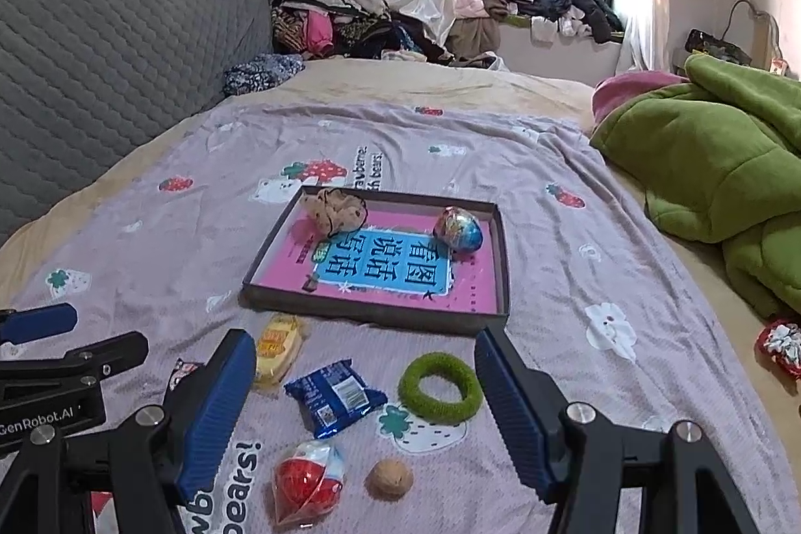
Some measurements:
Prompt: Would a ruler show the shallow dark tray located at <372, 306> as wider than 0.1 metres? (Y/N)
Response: Y

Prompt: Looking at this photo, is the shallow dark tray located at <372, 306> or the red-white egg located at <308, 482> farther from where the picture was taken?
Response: the shallow dark tray

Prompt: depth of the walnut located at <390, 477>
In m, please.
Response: 0.252 metres

